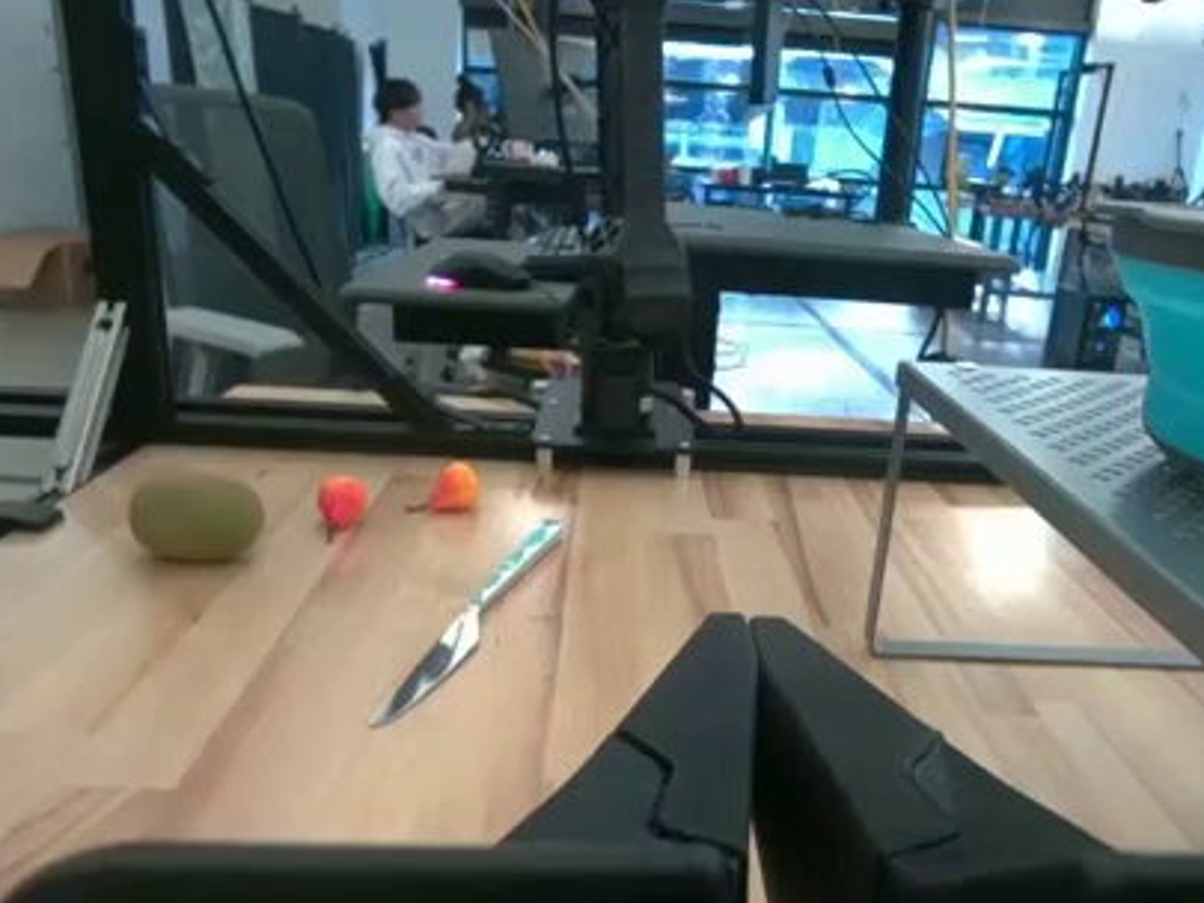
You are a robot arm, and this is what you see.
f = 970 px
- Edge to edge, how wide is the kiwi?
(a) 2.3 cm
(b) 4.9 cm
(c) 21.9 cm
(d) 10.3 cm
- b
- What's the distance to the kiwi from the camera position?
(a) 83.2 cm
(b) 53.7 cm
- b
